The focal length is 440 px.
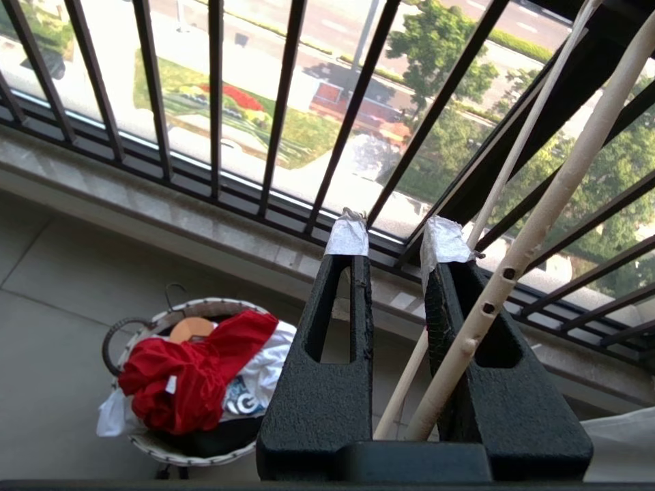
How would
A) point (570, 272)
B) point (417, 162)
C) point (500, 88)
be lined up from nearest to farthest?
point (500, 88)
point (417, 162)
point (570, 272)

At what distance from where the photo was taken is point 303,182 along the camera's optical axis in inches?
42.03

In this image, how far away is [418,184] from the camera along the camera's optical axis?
0.96 m

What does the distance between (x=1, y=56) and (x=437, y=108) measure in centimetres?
95.9

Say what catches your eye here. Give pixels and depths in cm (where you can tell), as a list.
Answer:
- garment (191, 375): 87.7 cm
- round white woven laundry basket (151, 443): 90.9 cm
- cream-white hanger (535, 228)

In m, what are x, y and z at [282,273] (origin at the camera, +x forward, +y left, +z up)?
(1.193, 0.116, -0.077)

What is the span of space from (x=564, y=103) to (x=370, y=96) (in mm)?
310

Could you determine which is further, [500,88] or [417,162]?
[417,162]

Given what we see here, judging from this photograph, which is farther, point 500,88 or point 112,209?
point 112,209

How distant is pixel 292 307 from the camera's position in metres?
1.40

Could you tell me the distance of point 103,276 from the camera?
1337 millimetres

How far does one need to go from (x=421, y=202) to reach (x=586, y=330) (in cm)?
63.0

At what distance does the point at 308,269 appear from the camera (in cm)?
117.0

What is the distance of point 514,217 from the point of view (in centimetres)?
87.8

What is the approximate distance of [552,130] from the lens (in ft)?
2.26

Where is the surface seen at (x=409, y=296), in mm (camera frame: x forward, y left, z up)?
(1182, -225, -138)

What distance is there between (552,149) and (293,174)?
0.56 m

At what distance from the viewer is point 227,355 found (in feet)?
3.17
